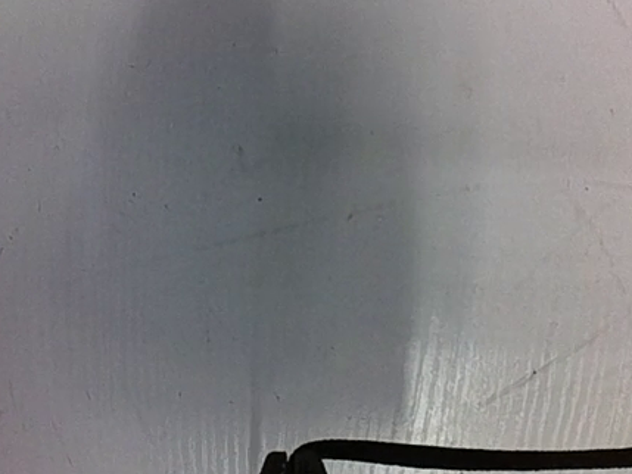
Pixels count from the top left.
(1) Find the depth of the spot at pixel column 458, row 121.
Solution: 136 millimetres
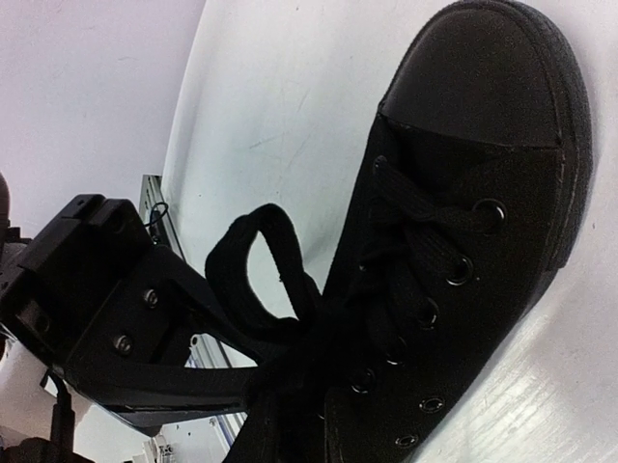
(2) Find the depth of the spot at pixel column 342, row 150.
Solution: 186 millimetres
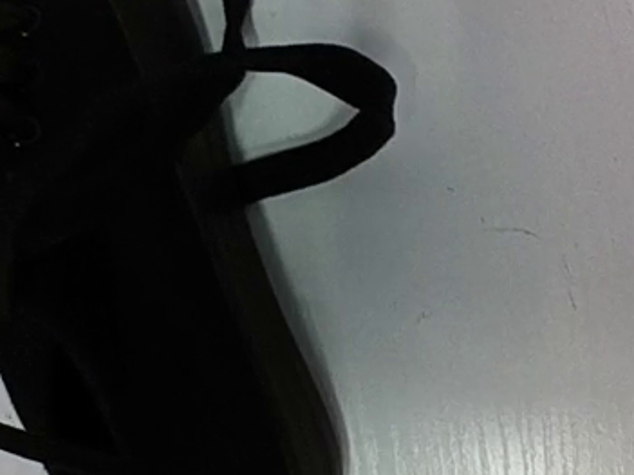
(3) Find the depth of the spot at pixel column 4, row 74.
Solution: 141 millimetres
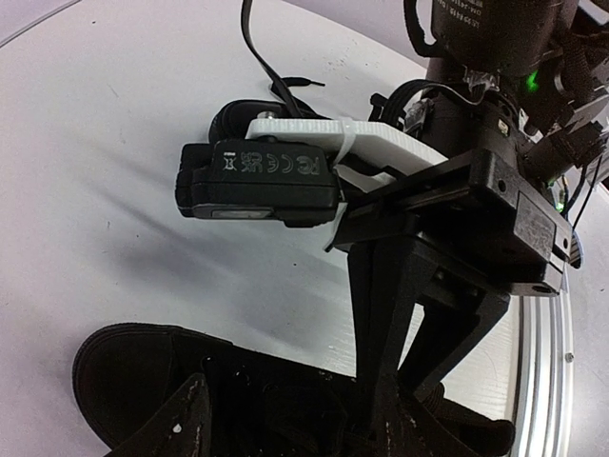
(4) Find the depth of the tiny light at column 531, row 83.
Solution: 138 millimetres
